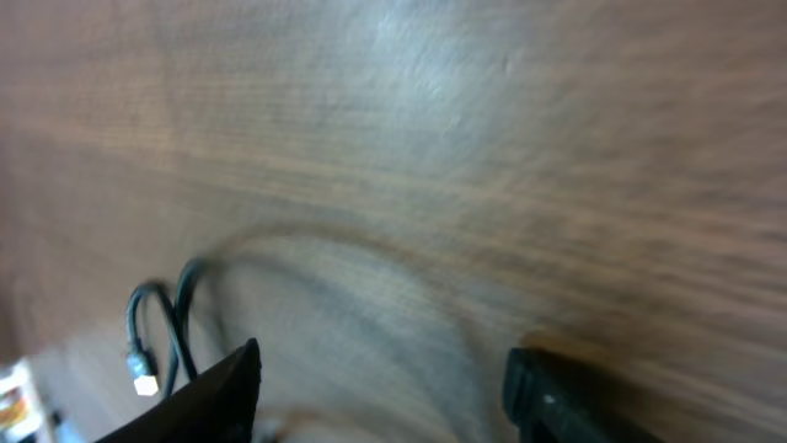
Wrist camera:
how much do we translate the arm in the plane normal to the approach direction to target the silver-tipped plug @ 144,377
It needs 16 cm to the left and 13 cm down.
Suppose you drive the end effector forward by 20 cm. Would you still come up short of the silver-tipped plug @ 144,377? Write 1 for yes and 0 for no.
0
